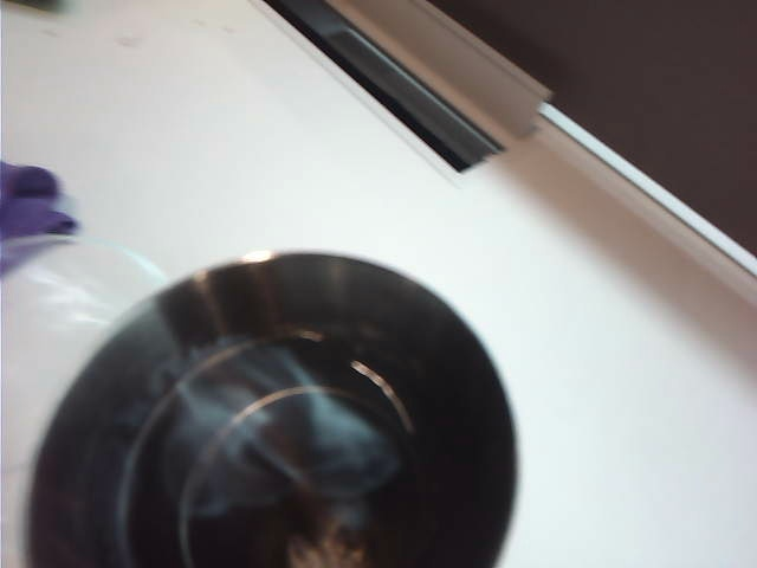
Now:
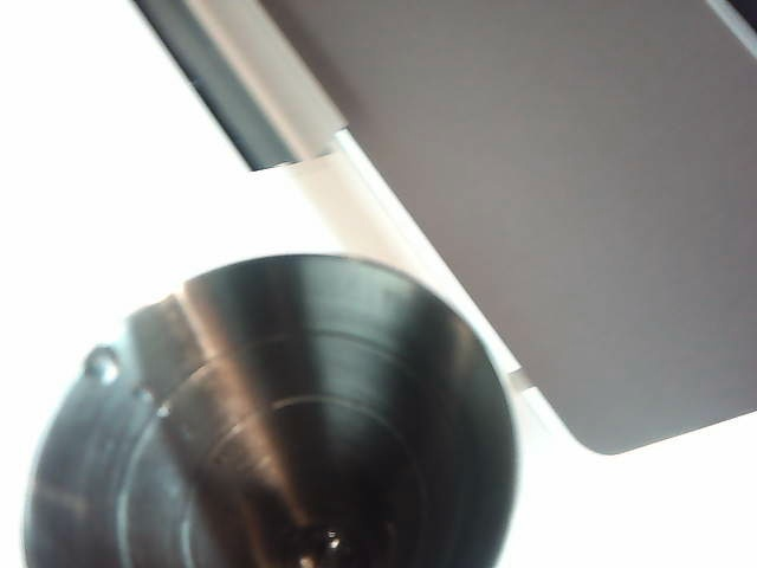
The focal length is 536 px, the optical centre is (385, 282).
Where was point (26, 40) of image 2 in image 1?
[234, 108]
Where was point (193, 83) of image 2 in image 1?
[381, 104]
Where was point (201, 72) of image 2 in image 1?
[385, 92]
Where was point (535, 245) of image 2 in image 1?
out of view
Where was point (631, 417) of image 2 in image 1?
out of view
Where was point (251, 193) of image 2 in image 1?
[462, 194]
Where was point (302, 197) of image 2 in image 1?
[514, 184]
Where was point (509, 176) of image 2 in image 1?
out of view
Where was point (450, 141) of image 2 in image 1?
[684, 67]
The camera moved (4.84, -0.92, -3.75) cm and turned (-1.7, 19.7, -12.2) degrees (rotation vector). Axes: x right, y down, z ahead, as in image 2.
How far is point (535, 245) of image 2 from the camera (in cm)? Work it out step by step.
In image 1: out of view, so can't triangulate
Depth by eye ≈ 49.6 cm
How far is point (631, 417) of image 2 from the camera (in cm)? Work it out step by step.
In image 1: out of view, so can't triangulate
Depth by eye ≈ 50.1 cm
